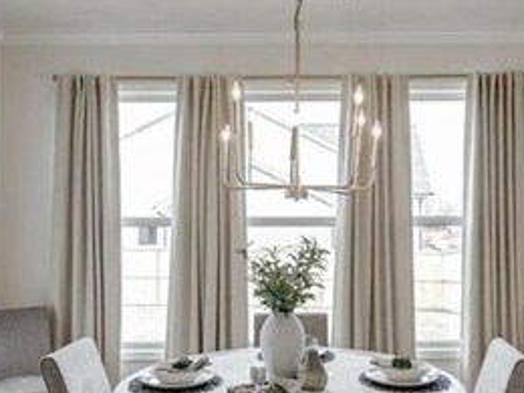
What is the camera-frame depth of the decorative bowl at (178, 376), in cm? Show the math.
Edge pixels: (151, 372), (206, 375)
Actual span parallel to the image plane ≈ 24.0 cm
Span in the image = √((206 - 151)² + (375 - 372)²) = 55 px
Focal length ≈ 620 px
Distance from the camera = focal length × actual span / span in the image = 620 × 24.0 / 55 = 270.5 cm
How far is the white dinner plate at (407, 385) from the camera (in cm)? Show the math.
Edge pixels: (362, 376), (440, 375)
Actual span parallel to the image plane ≈ 33.5 cm
Span in the image = √((440 - 362)² + (376 - 375)²) = 78 px
Distance from the camera = focal length × actual span / span in the image = 620 × 33.5 / 78 = 266.3 cm
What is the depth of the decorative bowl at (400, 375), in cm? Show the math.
Edge pixels: (378, 371), (432, 368)
Actual span parallel to the image plane ≈ 23.5 cm
Span in the image = √((432 - 378)² + (371 - 368)²) = 54 px
Distance from the camera = focal length × actual span / span in the image = 620 × 23.5 / 54 = 269.8 cm
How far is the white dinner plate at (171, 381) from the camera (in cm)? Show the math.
Edge pixels: (135, 377), (216, 379)
Actual span parallel to the image plane ≈ 34.1 cm
Span in the image = √((216 - 135)² + (379 - 377)²) = 81 px
Distance from the camera = focal length × actual span / span in the image = 620 × 34.1 / 81 = 261.0 cm
